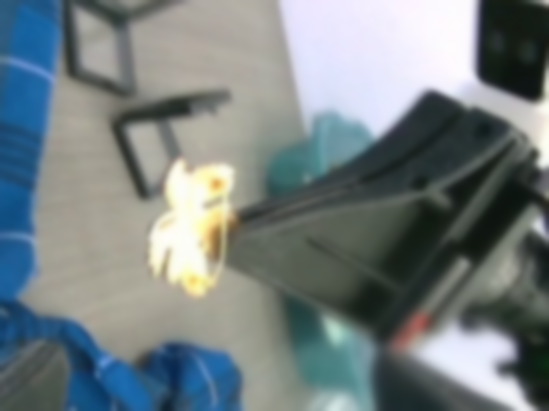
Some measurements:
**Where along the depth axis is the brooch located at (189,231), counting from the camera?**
The brooch located at (189,231) sits 201 mm from the camera.

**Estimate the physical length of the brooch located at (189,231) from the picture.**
The estimated length of the brooch located at (189,231) is 43 mm.

